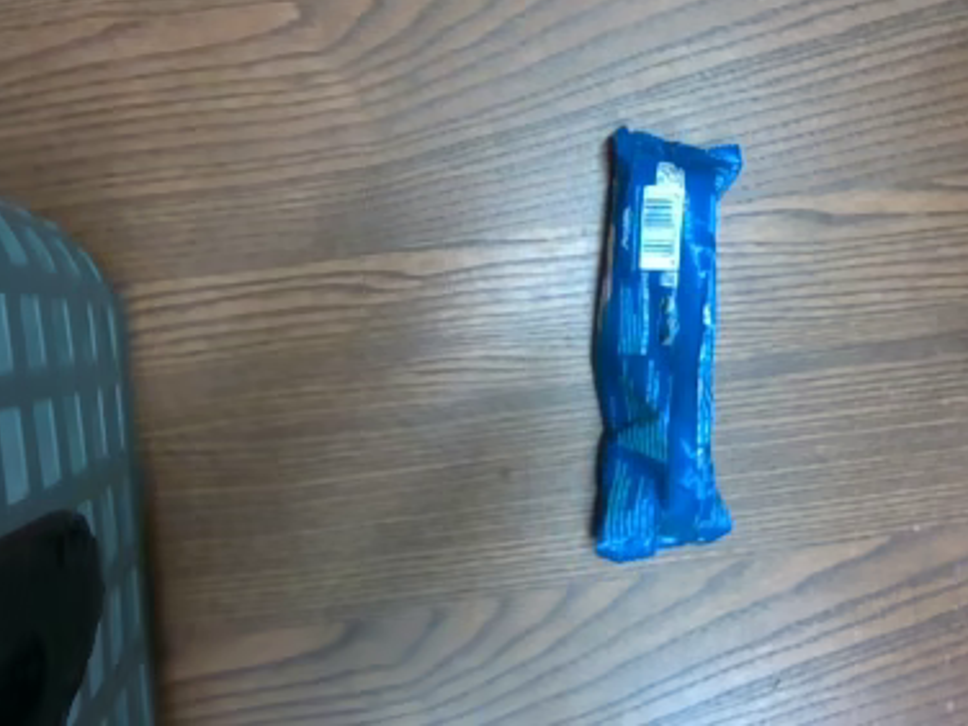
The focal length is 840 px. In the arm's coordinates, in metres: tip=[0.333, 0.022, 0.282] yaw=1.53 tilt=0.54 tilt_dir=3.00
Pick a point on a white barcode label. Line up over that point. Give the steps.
White barcode label: pixel (660, 196)
Where the gripper would land: (487, 389)
Error right in the picture: about 0.075 m
Error up in the picture: about 0.087 m
Picture right, in the arm's axes = (cos(yaw), sin(yaw)) = (cos(1.53), sin(1.53)) = (0.041, 0.999)
Picture up, in the arm's axes = (-sin(yaw), cos(yaw)) = (-0.999, 0.041)
Move = error right * picture right + error up * picture up = 0.075 * (0.041, 0.999) + 0.087 * (-0.999, 0.041) = (-0.084, 0.078) m
Goal = tip + move = (0.333, 0.022) + (-0.084, 0.078) = (0.249, 0.100) m
Distance to move = sqrt((-0.084)^2 + 0.078^2) = 0.115 m
Lined up already (within 0.02 m)? 0.115 >= 0.02, so no
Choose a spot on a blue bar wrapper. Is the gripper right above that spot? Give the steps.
Blue bar wrapper: pixel (660, 508)
Where the gripper would land: (487, 389)
Error right in the picture: about 0.076 m
Error up in the picture: about -0.050 m
Picture right, in the arm's axes = (cos(yaw), sin(yaw)) = (cos(1.53), sin(1.53)) = (0.041, 0.999)
Picture up, in the arm's axes = (-sin(yaw), cos(yaw)) = (-0.999, 0.041)
Move = error right * picture right + error up * picture up = 0.076 * (0.041, 0.999) + (-0.050) * (-0.999, 0.041) = (0.053, 0.074) m
Goal = tip + move = (0.333, 0.022) + (0.053, 0.074) = (0.386, 0.096) m
Distance to move = sqrt(0.053^2 + 0.074^2) = 0.091 m
Lined up (within 0.02 m)? 0.091 >= 0.02, so no
